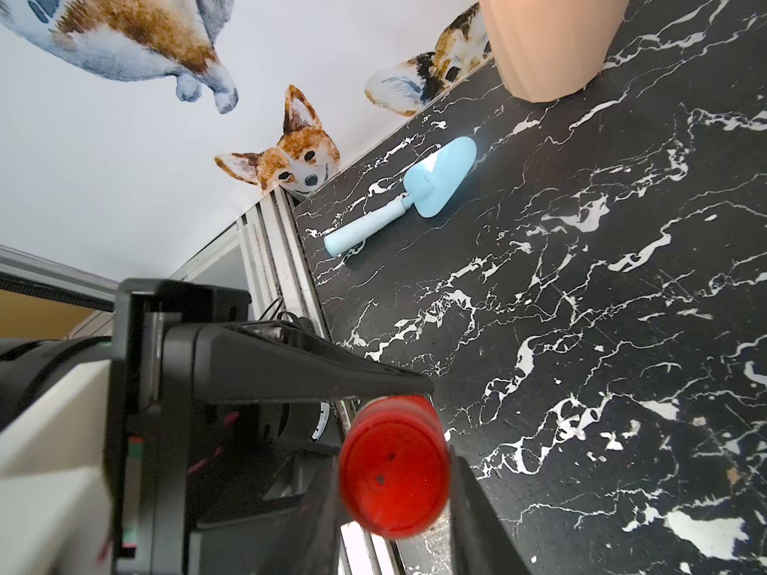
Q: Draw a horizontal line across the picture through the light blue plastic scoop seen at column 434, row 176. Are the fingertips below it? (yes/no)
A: Yes
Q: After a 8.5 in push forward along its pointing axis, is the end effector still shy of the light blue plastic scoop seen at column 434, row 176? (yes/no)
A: Yes
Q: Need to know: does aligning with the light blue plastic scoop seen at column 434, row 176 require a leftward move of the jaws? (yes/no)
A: No
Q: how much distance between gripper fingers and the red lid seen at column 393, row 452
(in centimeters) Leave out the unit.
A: 1
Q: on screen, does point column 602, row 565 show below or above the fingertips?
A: Below
